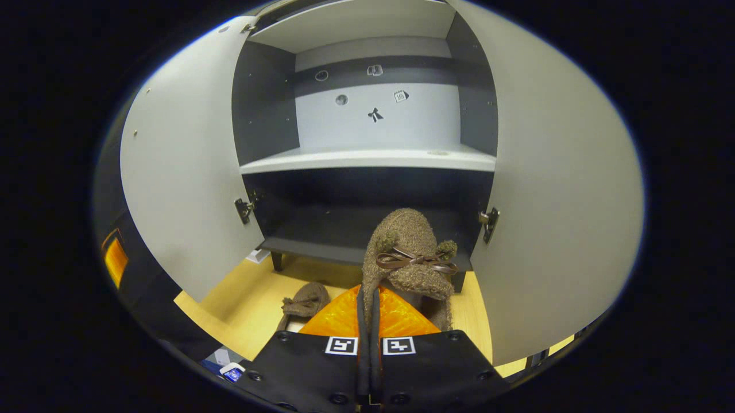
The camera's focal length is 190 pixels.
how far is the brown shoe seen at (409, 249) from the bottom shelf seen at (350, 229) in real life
The Euclidean distance from the bottom shelf seen at (350, 229) to the brown shoe seen at (409, 249) measures 0.278m.
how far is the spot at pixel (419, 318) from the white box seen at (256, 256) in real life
The Euclidean distance from the white box seen at (256, 256) to the spot at pixel (419, 318) measures 0.523m.
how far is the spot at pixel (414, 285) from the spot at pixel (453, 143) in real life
The Euclidean distance from the spot at pixel (453, 143) to the spot at pixel (414, 285) measures 0.467m.
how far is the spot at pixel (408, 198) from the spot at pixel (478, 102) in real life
The Euclidean distance from the spot at pixel (478, 102) to the spot at pixel (408, 198) measures 0.356m.
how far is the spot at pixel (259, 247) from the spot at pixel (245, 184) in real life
The Euclidean distance from the spot at pixel (245, 184) to the spot at pixel (259, 247) measures 0.164m.
